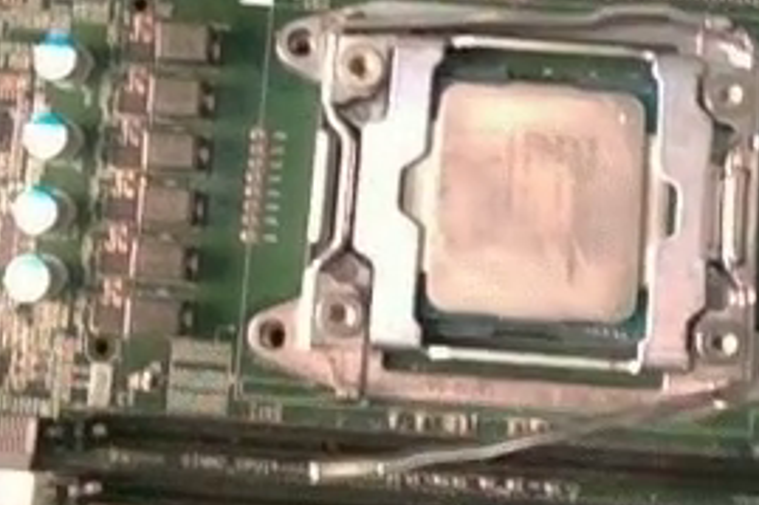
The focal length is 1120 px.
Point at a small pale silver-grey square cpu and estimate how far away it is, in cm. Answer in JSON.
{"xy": [529, 207], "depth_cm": 20.5}
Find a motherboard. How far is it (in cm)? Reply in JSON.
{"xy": [359, 153], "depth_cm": 21.0}
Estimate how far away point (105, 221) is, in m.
0.212
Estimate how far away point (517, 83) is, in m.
0.210
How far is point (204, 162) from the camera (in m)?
0.213
